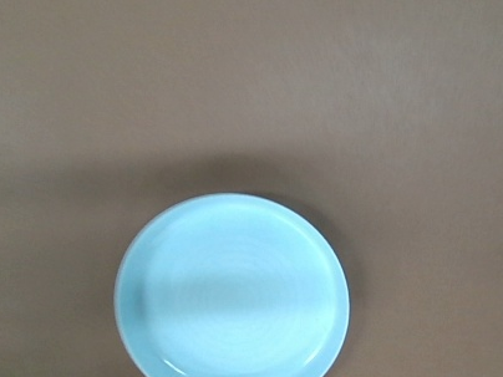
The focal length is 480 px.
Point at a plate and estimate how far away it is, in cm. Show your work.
Location: (232, 294)
Edges: (115, 304), (349, 304)
Span in the image = 349 − 115 = 234 px
Real span ≈ 18.8 cm
Distance = focal length × real span / span in the image = 480 × 18.8 / 234 = 38.6 cm
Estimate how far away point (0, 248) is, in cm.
38.8
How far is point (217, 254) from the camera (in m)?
0.39
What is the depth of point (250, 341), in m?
0.40
